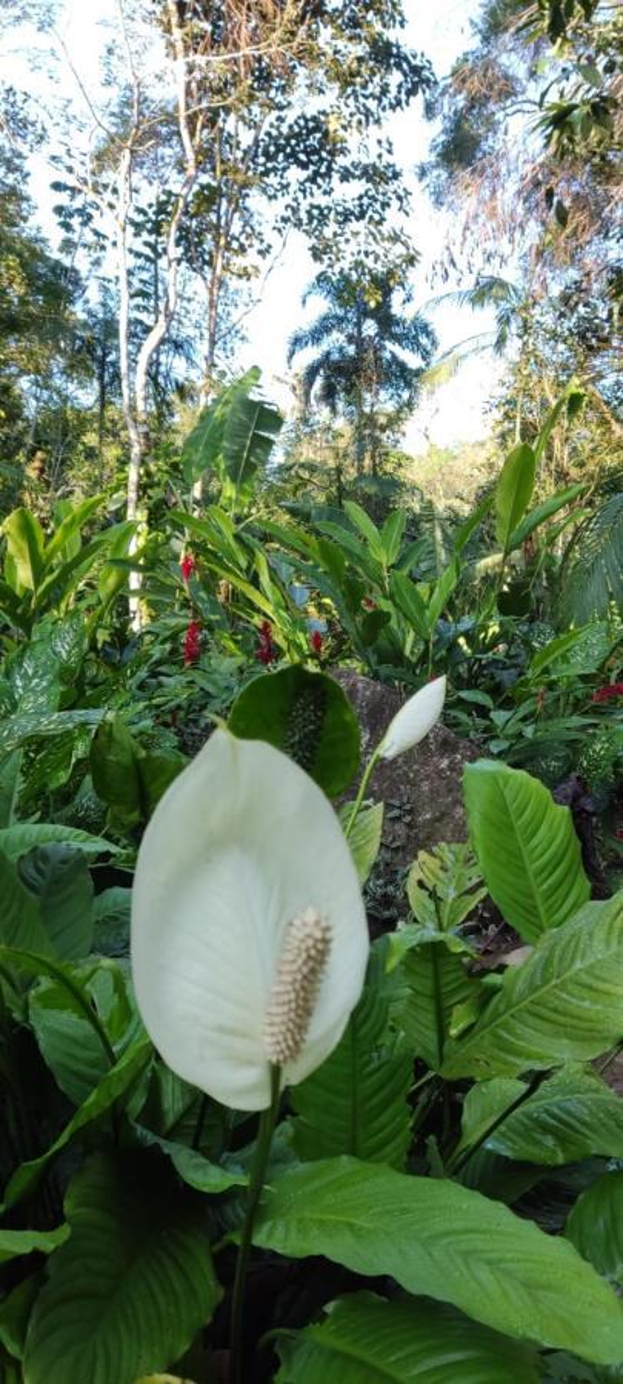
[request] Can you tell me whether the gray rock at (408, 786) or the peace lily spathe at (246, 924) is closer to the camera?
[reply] Should be the peace lily spathe.
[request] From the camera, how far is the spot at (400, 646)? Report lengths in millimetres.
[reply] It's roughly 2711 millimetres from the lens.
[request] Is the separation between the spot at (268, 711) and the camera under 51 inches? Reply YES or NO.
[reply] YES
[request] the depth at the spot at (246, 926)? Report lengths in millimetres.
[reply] Around 585 millimetres.
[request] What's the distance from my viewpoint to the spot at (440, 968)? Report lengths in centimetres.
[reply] I'd say 76.5 centimetres.
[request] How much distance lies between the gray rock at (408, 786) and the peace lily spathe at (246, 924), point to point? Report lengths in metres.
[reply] Roughly 1.649 metres.
